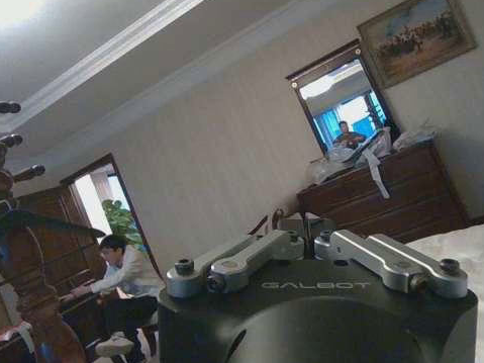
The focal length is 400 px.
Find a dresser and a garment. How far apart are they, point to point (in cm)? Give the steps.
Dresser: at (423, 206), depth ≈ 301.8 cm
Garment: at (136, 277), depth ≈ 365.4 cm
Difference across the image ≈ 255.6 cm
Depth difference = 365.4 - 301.8 = 63.6 cm
Distance = √(difference across the image² + depth difference²) = √(255.6² + 63.6²) = 263.4 cm
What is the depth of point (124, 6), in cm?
284.4
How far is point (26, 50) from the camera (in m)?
2.82
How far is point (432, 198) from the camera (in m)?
2.99
